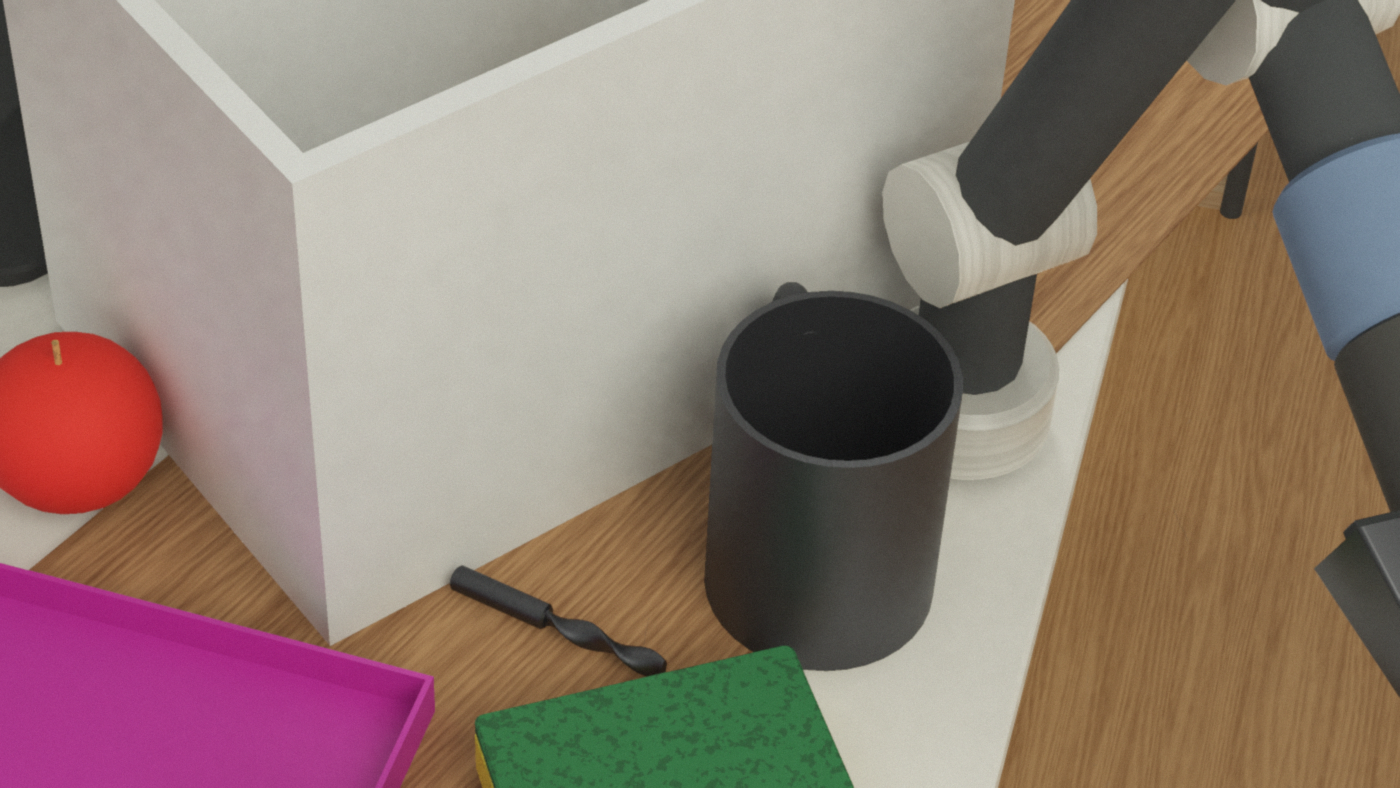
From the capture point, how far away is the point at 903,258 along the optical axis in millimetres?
1075

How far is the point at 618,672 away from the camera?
41.40 inches

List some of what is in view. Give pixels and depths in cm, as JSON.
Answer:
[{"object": "mug", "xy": [818, 520], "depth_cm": 99.8}]

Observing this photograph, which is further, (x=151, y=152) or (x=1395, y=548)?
(x=151, y=152)

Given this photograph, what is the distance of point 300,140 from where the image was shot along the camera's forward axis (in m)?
1.172

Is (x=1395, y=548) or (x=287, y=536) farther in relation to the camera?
(x=287, y=536)

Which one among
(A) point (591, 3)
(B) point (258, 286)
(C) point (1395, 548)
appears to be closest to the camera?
(C) point (1395, 548)

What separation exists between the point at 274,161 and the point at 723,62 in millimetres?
168

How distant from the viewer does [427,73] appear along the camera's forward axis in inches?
47.00

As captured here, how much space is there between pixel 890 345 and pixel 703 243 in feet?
0.246

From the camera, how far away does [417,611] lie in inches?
42.03

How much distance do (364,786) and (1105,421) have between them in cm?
117.2

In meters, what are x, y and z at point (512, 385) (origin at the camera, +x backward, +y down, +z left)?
(-1.028, -0.003, 0.065)

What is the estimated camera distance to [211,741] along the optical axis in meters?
1.020

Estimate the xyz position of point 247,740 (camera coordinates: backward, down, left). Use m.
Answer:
(-1.021, 0.119, 0.155)

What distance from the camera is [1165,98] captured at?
50.47 inches

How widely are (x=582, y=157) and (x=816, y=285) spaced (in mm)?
160

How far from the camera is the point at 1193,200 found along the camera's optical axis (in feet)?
4.058
